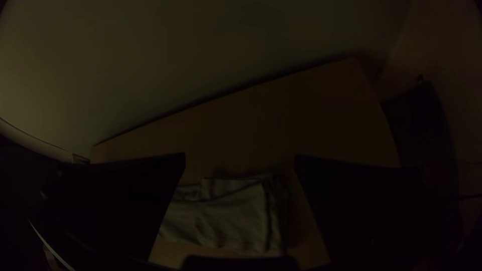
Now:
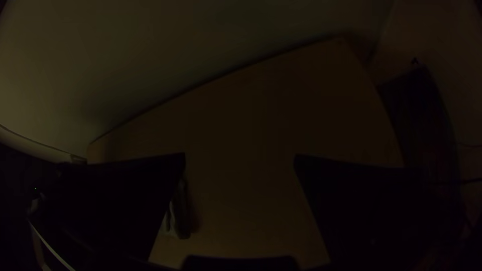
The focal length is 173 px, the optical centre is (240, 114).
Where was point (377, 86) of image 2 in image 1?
[382, 101]
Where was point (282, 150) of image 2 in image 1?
[291, 169]
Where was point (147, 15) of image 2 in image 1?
[163, 26]
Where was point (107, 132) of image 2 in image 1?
[112, 136]
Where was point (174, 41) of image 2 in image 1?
[189, 55]
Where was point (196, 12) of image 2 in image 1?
[214, 27]
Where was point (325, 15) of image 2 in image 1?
[339, 36]
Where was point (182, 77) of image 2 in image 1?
[193, 89]
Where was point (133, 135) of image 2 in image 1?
[140, 143]
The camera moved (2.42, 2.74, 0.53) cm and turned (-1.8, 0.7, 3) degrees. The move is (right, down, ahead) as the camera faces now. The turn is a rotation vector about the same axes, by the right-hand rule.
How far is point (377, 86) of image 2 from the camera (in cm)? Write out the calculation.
Same point in image 1: (382, 101)
Lens distortion: too large to triangulate
Depth: about 89.1 cm
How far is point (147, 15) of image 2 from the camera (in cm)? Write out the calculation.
Same point in image 1: (163, 26)
Lens distortion: too large to triangulate
Depth: about 25.9 cm
